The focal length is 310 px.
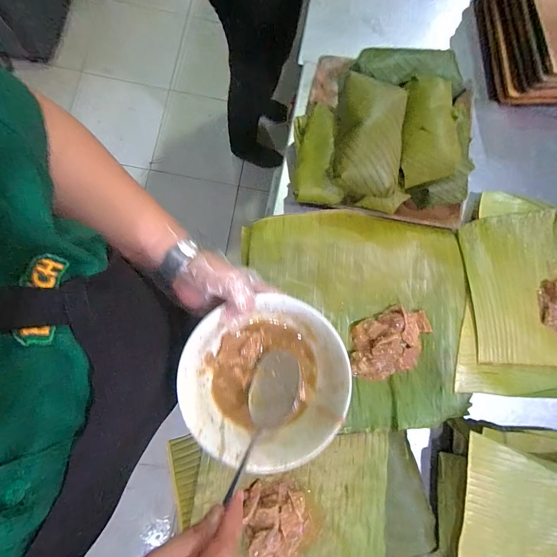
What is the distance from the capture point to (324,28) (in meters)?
0.555

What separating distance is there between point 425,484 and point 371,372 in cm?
17.4

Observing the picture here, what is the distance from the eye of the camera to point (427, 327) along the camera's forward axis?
44.6 centimetres

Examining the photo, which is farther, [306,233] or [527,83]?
[527,83]

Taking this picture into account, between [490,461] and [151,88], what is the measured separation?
1879 mm

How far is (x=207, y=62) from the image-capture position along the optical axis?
1677 millimetres

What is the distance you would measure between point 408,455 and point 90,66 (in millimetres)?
2071

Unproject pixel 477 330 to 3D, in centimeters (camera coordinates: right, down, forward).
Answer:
(29.8, 7.7, 45.9)

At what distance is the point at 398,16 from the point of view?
55.9 centimetres

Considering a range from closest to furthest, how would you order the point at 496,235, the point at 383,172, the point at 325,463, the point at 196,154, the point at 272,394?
1. the point at 272,394
2. the point at 383,172
3. the point at 325,463
4. the point at 496,235
5. the point at 196,154

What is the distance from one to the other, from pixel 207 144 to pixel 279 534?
147.1 centimetres

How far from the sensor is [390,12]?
22.00 inches

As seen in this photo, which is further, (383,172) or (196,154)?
(196,154)

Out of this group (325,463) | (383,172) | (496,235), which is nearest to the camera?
(383,172)

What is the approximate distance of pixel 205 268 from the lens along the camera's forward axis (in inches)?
11.52

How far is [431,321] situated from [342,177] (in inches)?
9.87

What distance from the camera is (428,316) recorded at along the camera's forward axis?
0.454 meters

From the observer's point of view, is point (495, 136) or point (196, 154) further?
point (196, 154)

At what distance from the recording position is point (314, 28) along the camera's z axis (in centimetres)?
55.2

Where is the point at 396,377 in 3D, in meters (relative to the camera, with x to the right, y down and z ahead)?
(0.171, 0.144, 0.446)

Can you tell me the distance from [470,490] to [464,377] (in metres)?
0.142

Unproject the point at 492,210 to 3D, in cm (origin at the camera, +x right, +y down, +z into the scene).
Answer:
(33.9, -10.7, 48.5)

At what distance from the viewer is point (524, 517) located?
1.318 feet
